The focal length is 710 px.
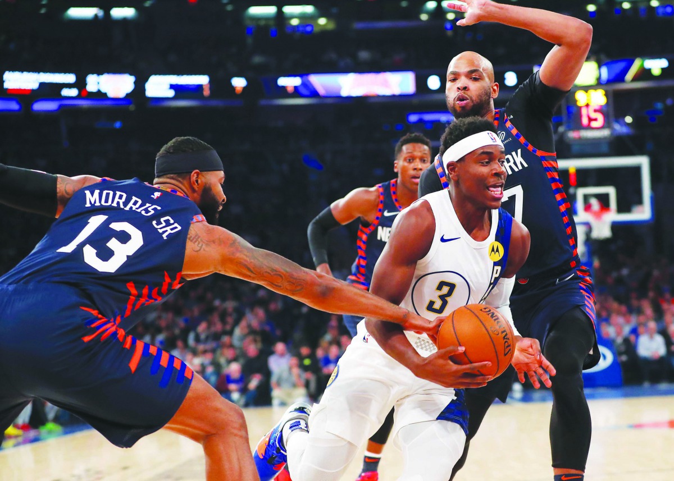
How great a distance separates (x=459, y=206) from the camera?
356cm

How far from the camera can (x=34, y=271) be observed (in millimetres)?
3031

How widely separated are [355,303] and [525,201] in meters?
1.44

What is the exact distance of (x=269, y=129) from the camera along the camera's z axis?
20.3 meters

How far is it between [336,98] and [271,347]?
7589 mm

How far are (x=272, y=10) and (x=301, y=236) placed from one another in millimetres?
7097

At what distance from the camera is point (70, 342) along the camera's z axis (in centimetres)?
287

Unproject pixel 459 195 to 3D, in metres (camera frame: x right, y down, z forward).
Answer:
(0.62, -0.23, 3.57)

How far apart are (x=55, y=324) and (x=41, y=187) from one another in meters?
0.90

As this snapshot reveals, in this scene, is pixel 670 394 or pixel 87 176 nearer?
pixel 87 176

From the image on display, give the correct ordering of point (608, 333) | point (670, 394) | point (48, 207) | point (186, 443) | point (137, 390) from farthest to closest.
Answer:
1. point (608, 333)
2. point (670, 394)
3. point (186, 443)
4. point (48, 207)
5. point (137, 390)

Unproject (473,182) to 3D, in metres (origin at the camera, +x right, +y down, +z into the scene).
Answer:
(0.68, -0.29, 3.52)

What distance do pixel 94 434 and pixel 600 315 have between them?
11577 millimetres

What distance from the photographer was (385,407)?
361 cm

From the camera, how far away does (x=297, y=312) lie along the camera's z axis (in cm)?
1695

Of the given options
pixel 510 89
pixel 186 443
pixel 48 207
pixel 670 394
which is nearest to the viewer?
pixel 48 207

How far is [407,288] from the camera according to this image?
3.43 metres

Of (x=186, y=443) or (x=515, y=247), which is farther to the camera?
(x=186, y=443)

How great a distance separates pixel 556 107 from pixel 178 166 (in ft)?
7.19

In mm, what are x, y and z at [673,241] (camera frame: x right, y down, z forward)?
(9876, 17, 20781)

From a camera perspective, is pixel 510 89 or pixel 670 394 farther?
pixel 510 89

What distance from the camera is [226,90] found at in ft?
59.5

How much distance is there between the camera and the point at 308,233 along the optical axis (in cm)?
710
